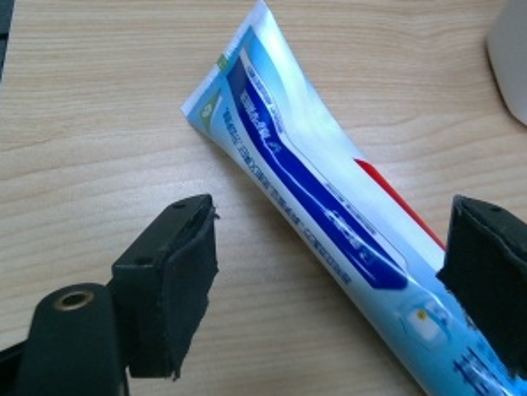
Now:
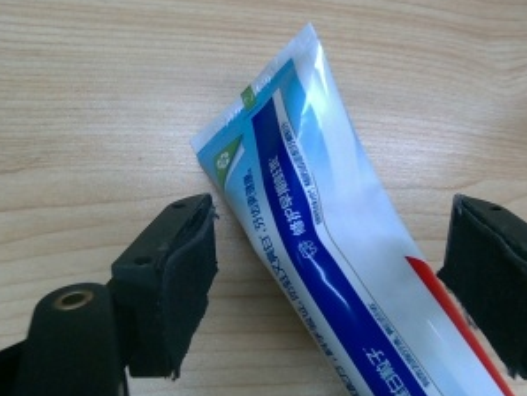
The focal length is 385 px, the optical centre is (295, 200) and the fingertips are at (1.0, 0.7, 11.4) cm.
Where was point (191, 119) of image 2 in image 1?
[180, 92]
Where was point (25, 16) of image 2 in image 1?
[45, 32]
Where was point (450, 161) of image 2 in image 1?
[390, 105]
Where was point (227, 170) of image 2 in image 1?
[210, 115]
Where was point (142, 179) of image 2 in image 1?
[144, 139]
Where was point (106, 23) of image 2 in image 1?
[109, 31]
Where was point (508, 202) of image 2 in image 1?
[441, 130]
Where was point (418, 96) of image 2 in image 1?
[359, 60]
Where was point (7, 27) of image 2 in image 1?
[32, 41]
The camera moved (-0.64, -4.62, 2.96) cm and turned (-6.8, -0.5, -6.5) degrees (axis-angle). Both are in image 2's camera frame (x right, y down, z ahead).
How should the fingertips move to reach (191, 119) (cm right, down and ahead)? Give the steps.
Same point in image 1: (180, 92)
Lens distortion: small
Without the rotation = (180, 92) rotated by (6.8, 0.5, 6.5) degrees = (195, 28)
Parallax in y = 28 - 119 = -91 px
Pixels from centre = 28 - 200 = -172 px
Depth = (focal length * move down - pixels from centre * move ahead) / parallax = (385 * (-4.62) - (-172) * 2.96) / (-91) = (-1778.7 - (-509.12)) / (-91) = -1269.58 / (-91) = 14.0 cm
Right of the camera = (x - centre x) * depth / focal length = (191 - 295) * 14.0 / 385 = -3.8 cm
Down from the camera = (y - centre y) * depth / focal length = (119 - 200) * 14.0 / 385 = -2.9 cm
Offset = (right, down, depth) - fingertips = (-3.8, -2.9, 14.0) - (1.0, 0.7, 11.4) = (-4.8, -3.6, 2.6) cm
Would closing now pinch that exact spot? no
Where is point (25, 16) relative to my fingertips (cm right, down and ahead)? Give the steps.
Same point in image 1: (45, 32)
Lens distortion: small
Without the rotation = (45, 32) rotated by (6.8, 0.5, 6.5) degrees = (58, -54)
Parallax in y = -54 - 16 = -70 px
Pixels from centre = -54 - 200 = -254 px
Depth = (focal length * move down - pixels from centre * move ahead) / parallax = (385 * (-4.62) - (-254) * 2.96) / (-70) = (-1778.7 - (-751.84)) / (-70) = -1026.86 / (-70) = 14.7 cm
Right of the camera = (x - centre x) * depth / focal length = (25 - 295) * 14.7 / 385 = -10.3 cm
Down from the camera = (y - centre y) * depth / focal length = (16 - 200) * 14.7 / 385 = -7.0 cm
Offset = (right, down, depth) - fingertips = (-10.3, -7.0, 14.7) - (1.0, 0.7, 11.4) = (-11.3, -7.7, 3.3) cm
Would closing now pinch that exact spot? no
